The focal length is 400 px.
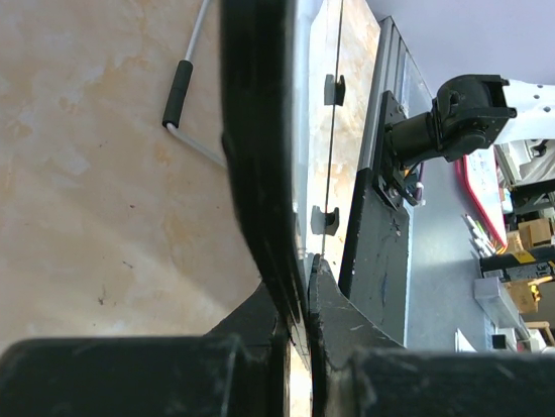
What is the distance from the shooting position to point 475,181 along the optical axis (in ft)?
2.80

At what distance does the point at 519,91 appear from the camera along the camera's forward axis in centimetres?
43.8

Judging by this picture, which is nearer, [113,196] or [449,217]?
[113,196]

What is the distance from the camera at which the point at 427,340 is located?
495mm

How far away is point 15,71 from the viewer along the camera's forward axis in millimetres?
192

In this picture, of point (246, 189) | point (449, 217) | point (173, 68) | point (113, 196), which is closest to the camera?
point (246, 189)

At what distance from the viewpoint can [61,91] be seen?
206 mm

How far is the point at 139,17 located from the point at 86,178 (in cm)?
11.9

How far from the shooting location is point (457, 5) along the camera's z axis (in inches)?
26.48

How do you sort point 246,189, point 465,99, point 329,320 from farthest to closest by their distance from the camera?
point 465,99, point 329,320, point 246,189

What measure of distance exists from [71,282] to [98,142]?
0.246 ft

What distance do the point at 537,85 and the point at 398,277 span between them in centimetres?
27.8

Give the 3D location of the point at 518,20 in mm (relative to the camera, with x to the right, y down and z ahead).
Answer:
(420, -328, 669)

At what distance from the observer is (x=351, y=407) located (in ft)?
0.10

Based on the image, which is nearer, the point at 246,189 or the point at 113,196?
the point at 246,189

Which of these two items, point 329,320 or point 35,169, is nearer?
point 329,320

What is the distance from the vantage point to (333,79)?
18.36 inches

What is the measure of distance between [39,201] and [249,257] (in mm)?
139

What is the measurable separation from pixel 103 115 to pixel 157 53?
0.07 m

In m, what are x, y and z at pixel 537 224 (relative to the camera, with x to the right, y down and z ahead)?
(2.229, 0.138, 3.243)

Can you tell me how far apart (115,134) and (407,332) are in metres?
0.38

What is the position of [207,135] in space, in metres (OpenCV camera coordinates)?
(-0.049, -0.051, 0.280)

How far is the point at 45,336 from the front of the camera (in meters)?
0.18
